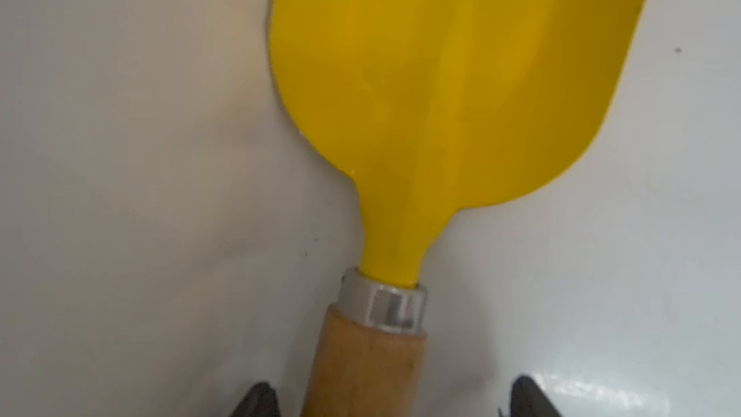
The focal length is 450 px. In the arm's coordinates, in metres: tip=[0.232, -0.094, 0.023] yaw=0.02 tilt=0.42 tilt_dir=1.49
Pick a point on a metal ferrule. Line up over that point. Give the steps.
Metal ferrule: pixel (376, 305)
Where the gripper would land: (394, 399)
Offset right in the image: about -0.005 m
Offset up in the image: about 0.024 m
Image right, in the arm's axes = (cos(yaw), sin(yaw)) = (cos(0.02), sin(0.02)) = (1.000, 0.020)
Image up, in the arm's axes = (-sin(yaw), cos(yaw)) = (-0.020, 1.000)
Move = offset right * image right + offset up * image up = -0.005 * (1.000, 0.020) + 0.024 * (-0.020, 1.000) = (-0.005, 0.024) m
New position = tip + move = (0.232, -0.094) + (-0.005, 0.024) = (0.227, -0.070) m
Length of the move = sqrt((-0.005)^2 + 0.024^2) = 0.025 m
Lined up before the move (within 0.02 m)? 0.025 >= 0.02, so no
